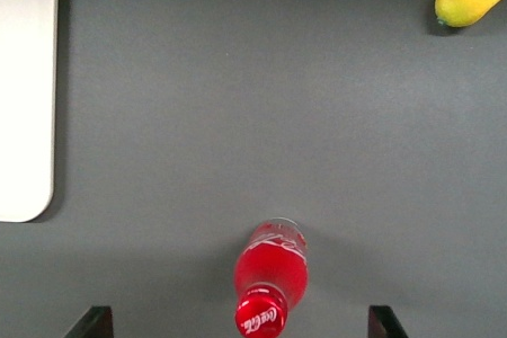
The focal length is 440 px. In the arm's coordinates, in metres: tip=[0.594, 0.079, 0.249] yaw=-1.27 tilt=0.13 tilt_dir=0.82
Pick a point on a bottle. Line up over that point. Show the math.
Bottle: pixel (269, 283)
Where the gripper would land: (266, 233)
Offset right in the picture ~ 0.007 m
Offset up in the picture ~ -0.015 m
Picture right, in the arm's axes = (cos(yaw), sin(yaw)) = (cos(-1.27), sin(-1.27)) = (0.296, -0.955)
Picture up, in the arm's axes = (-sin(yaw), cos(yaw)) = (0.955, 0.296)
Move = offset right * picture right + offset up * picture up = 0.007 * (0.296, -0.955) + (-0.015) * (0.955, 0.296) = (-0.012, -0.011) m
New position = tip + move = (0.594, 0.079) + (-0.012, -0.011) = (0.582, 0.068) m
Distance to move = sqrt((-0.012)**2 + (-0.011)**2) = 0.016 m
Lined up to begin with (within 0.02 m)? 0.016 < 0.02, so yes
